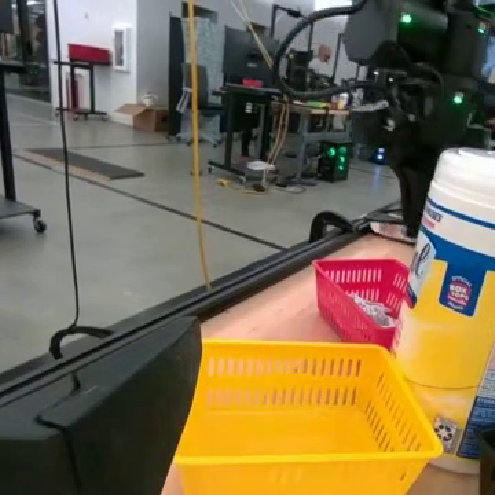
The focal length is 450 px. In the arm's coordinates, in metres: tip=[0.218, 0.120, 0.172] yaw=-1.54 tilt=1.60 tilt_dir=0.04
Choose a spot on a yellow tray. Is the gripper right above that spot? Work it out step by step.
Yellow tray: at (310, 425)
Where the gripper would land: below the picture
Error right in the picture ~ 0.010 m
Error up in the picture ~ 0.177 m
Picture right, in the arm's axes = (cos(yaw), sin(yaw)) = (cos(-1.54), sin(-1.54)) = (0.031, -1.000)
Picture up, in the arm's axes = (-sin(yaw), cos(yaw)) = (1.000, 0.031)
Move = error right * picture right + error up * picture up = 0.010 * (0.031, -1.000) + 0.177 * (1.000, 0.031) = (0.177, -0.005) m
Goal = tip + move = (0.218, 0.120) + (0.177, -0.005) = (0.395, 0.115) m
Distance to move = sqrt(0.177**2 + (-0.005)**2) = 0.177 m
Lined up (within 0.02 m)? 0.177 >= 0.02, so no
